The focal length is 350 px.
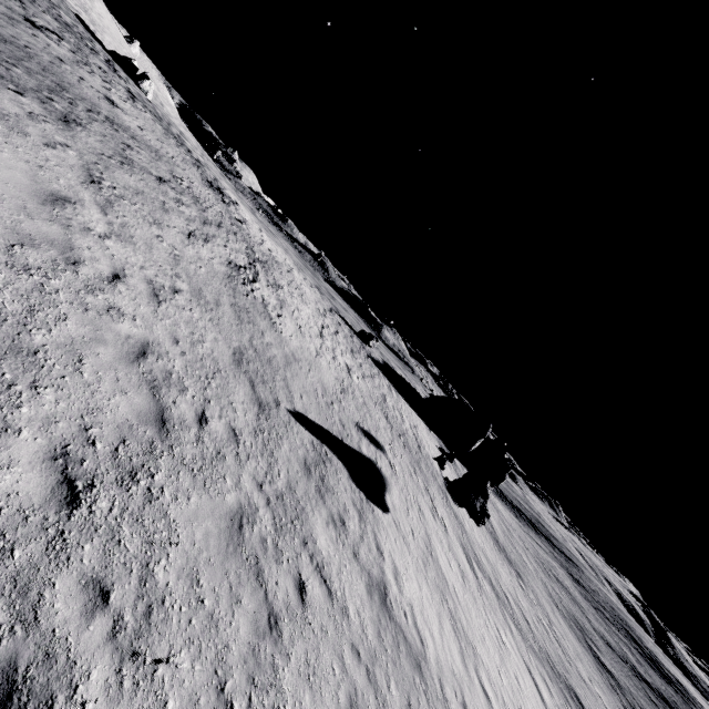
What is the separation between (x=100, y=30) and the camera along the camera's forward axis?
161 feet

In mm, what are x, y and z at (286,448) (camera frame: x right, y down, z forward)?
(-2043, 2808, 10633)

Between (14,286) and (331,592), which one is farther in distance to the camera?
(331,592)

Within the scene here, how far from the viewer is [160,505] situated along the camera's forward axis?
572cm

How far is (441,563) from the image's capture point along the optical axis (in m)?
16.9

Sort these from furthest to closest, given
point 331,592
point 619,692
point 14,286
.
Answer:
point 619,692
point 331,592
point 14,286

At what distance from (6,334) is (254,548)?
546cm

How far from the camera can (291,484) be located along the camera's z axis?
9602mm

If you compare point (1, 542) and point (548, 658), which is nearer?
point (1, 542)

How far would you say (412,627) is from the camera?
10.6 m

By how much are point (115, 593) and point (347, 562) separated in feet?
21.0

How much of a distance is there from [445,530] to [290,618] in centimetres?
1735

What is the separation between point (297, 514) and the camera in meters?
8.94

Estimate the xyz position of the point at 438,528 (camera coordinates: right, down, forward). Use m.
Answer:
(4.74, 9.90, 20.11)

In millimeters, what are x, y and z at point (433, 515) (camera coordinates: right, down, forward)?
(4692, 9548, 21000)

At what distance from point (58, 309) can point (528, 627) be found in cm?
3427

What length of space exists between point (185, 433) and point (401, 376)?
157 ft

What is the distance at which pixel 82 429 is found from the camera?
5.39 meters

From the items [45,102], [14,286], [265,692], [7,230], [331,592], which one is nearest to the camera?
[265,692]

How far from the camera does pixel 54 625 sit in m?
3.77

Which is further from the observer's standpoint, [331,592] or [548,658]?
[548,658]

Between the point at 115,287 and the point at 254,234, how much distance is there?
62.1ft

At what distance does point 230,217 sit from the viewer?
21.8 metres
